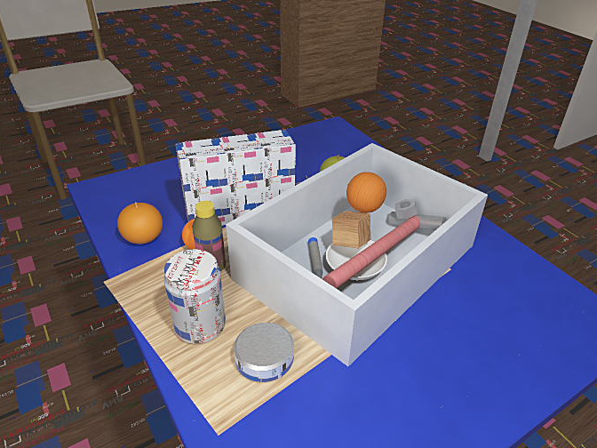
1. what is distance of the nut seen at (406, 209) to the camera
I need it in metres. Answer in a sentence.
The nut seen at (406, 209) has a depth from the camera of 0.921m.
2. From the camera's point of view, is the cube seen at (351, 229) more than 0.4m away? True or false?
true
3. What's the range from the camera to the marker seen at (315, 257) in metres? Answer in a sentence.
The z-distance from the camera to the marker seen at (315, 257) is 0.876m.
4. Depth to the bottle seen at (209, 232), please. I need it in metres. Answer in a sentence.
The estimated depth of the bottle seen at (209, 232) from the camera is 0.814m.
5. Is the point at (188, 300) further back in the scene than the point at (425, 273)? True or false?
false
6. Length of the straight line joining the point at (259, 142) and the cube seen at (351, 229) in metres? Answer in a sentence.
The distance of the point at (259, 142) from the cube seen at (351, 229) is about 0.240m.
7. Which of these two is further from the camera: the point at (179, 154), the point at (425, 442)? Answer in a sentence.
As for the point at (179, 154) and the point at (425, 442), the farther away is the point at (179, 154).
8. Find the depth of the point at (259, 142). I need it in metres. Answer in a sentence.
The picture puts the point at (259, 142) at a depth of 0.918m.
